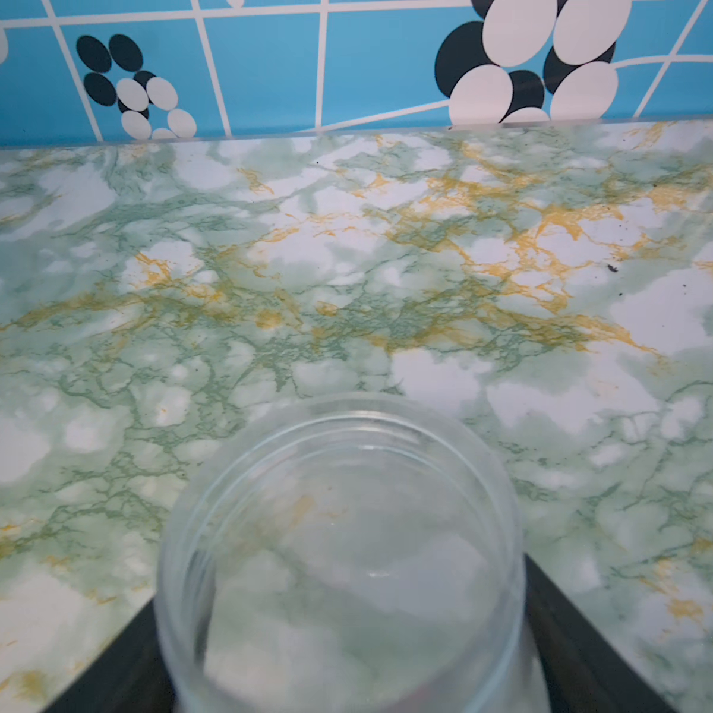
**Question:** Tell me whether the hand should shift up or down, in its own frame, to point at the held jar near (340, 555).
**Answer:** Down

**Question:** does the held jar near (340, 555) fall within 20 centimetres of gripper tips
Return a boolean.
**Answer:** True

